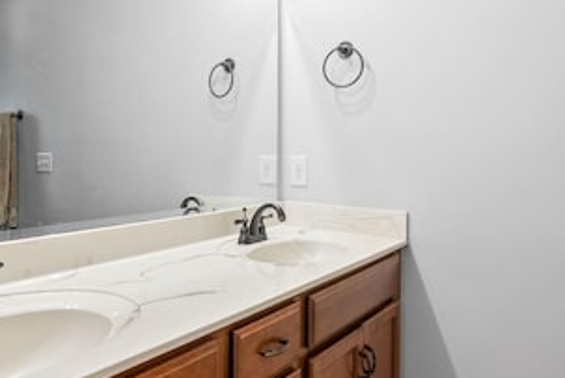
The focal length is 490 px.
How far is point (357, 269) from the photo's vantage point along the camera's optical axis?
152cm

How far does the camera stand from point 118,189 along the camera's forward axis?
153 cm

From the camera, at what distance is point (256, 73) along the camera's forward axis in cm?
196

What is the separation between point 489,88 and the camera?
5.16 feet

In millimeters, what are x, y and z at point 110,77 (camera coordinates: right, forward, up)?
(-520, 1467, 344)

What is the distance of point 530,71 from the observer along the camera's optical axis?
1.50m

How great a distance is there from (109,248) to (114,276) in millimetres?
161

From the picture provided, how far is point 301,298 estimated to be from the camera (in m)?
1.29

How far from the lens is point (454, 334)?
1.73m

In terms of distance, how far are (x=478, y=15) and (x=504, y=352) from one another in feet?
3.61

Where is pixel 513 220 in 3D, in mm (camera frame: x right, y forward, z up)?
(739, 1579, -94)

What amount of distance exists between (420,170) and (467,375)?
2.30 feet

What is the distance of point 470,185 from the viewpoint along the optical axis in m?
1.64

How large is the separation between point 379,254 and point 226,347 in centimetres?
70

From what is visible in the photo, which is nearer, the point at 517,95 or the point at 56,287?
the point at 56,287

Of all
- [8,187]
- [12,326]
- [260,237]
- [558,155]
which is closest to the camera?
[12,326]

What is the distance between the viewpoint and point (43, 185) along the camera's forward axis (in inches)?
52.5

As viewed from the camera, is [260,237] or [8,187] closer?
[8,187]

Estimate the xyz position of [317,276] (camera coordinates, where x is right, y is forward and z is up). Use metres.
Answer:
(0.09, 1.33, -0.23)

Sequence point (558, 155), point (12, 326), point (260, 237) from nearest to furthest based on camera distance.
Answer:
point (12, 326) < point (558, 155) < point (260, 237)

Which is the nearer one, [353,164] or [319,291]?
[319,291]

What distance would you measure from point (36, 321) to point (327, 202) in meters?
1.16

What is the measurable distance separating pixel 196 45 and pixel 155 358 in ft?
3.96
